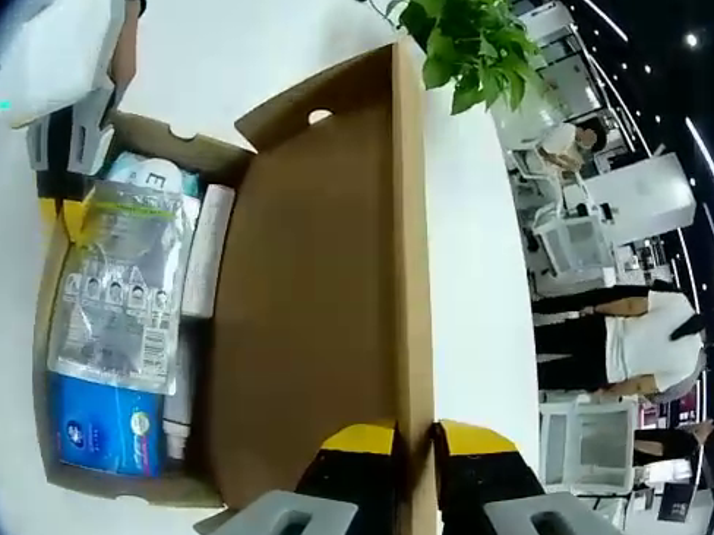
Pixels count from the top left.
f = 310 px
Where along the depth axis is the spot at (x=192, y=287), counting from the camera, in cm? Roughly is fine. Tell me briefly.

The depth is 22 centimetres.

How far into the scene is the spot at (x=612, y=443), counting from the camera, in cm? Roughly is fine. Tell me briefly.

Looks like 89 centimetres.

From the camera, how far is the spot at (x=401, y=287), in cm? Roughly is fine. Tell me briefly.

Roughly 12 centimetres.

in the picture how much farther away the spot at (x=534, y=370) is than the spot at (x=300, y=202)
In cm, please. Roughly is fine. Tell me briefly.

Looks like 50 centimetres.

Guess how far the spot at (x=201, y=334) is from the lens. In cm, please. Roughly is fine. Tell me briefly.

That's 24 centimetres.

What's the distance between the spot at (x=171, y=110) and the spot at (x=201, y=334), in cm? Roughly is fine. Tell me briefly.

Somewhere around 27 centimetres.

